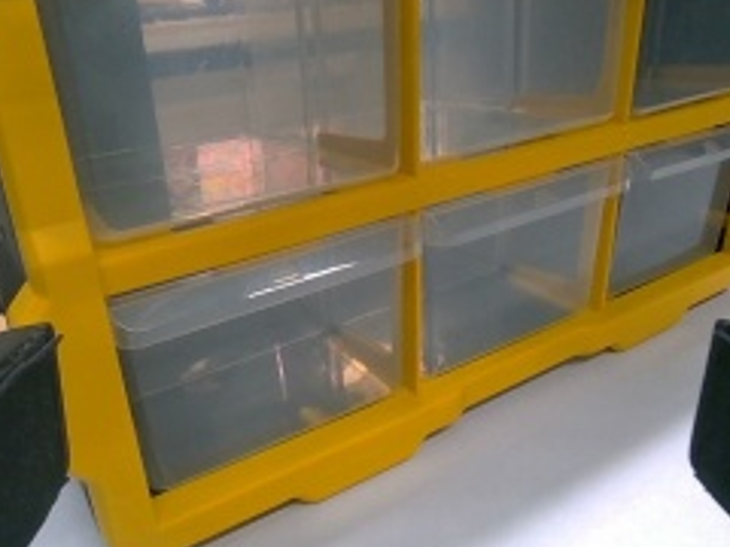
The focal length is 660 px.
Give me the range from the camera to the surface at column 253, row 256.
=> 21.3 centimetres
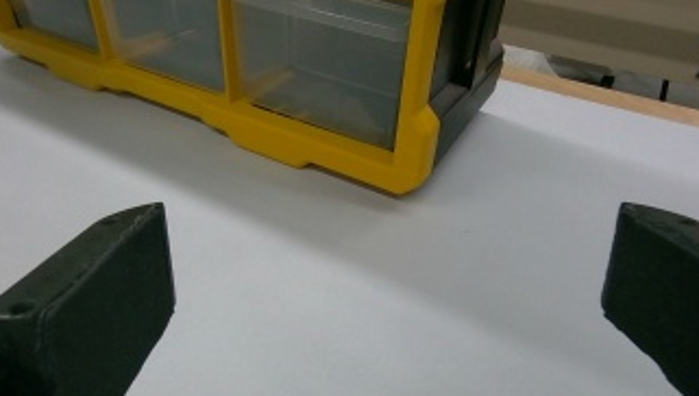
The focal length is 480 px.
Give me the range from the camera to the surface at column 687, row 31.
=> 116.5 centimetres
